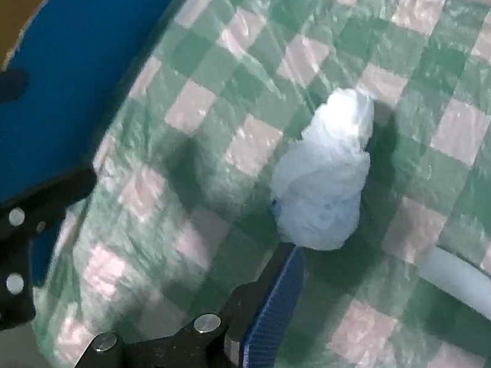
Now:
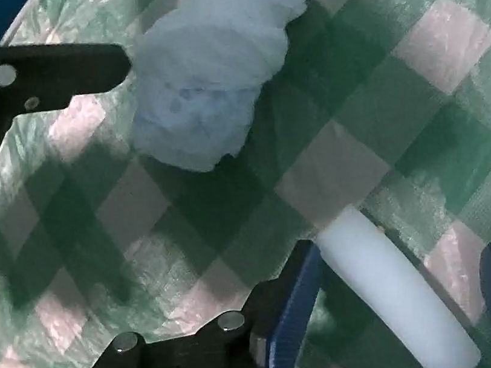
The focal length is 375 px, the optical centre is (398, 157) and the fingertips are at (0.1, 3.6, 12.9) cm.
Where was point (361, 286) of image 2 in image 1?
[452, 289]
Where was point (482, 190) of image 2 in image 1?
out of view
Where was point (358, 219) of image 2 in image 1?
[438, 251]
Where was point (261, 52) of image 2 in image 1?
[361, 171]
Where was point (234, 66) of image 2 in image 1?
[350, 183]
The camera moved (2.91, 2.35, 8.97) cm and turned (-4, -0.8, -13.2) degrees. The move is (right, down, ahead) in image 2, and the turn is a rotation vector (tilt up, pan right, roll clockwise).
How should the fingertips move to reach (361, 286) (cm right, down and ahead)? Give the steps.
In image 1: (452, 289)
Lens distortion: small
Corrected for the turn = (452, 289) rotated by (4, 0.8, 13.2) degrees = (428, 270)
Shift in x = 428 − 361 = 67 px
Pixels from centre = 428 − 398 = 30 px
Depth = (focal length × move right − pixels from centre × move ahead) ÷ shift = (375 × 2.91 − 30 × 8.97) ÷ 67 = (1091.25 − 269.1) ÷ 67 = 822.15 ÷ 67 = 12.3 cm
Right of the camera ≈ -1.3 cm
Down from the camera ≈ 4.4 cm
From the fingertips = (right, down, depth) − fingertips = (-1.3, 4.4, 12.3) − (0.1, 3.6, 12.9) = (-1.4, 0.8, -0.6) cm
Between the fingers? yes
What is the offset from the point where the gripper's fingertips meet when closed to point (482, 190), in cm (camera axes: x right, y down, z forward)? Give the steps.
In image 1: out of view, so can't triangulate
Estimated depth ≈ 13.6 cm
Right of the camera = (x − centre x) × depth ÷ focal length = (482 − 398) × 13.6 ÷ 375 = 3.0 cm
Down from the camera = (y − centre y) × depth ÷ focal length = (190 − 157) × 13.6 ÷ 375 = 1.2 cm
From the fingertips = (right, down, depth) − fingertips = (3.0, 1.2, 13.6) − (0.1, 3.6, 12.9) = (2.9, -2.4, 0.7) cm
Between the fingers? no
